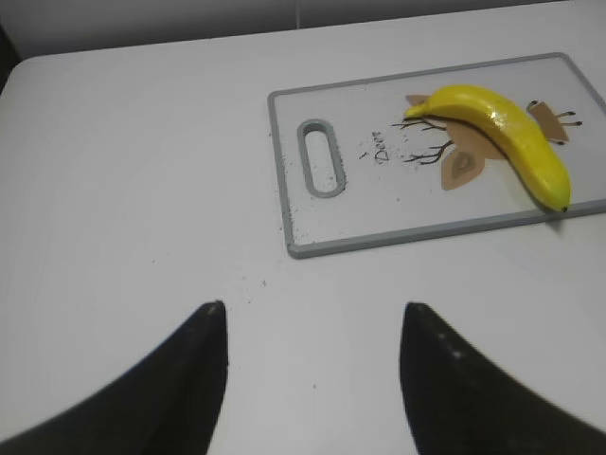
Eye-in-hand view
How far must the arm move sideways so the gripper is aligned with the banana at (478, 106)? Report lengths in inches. right by 6.7 inches
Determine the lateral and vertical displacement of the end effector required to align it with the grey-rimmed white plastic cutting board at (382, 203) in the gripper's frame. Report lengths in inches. right by 2.7 inches and down by 2.9 inches
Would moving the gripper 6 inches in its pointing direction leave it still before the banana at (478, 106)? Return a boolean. true
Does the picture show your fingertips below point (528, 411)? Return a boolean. false
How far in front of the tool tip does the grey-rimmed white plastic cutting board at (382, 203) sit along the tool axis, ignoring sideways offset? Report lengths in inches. about 12.7 inches
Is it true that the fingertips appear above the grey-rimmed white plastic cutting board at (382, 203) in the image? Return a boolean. false
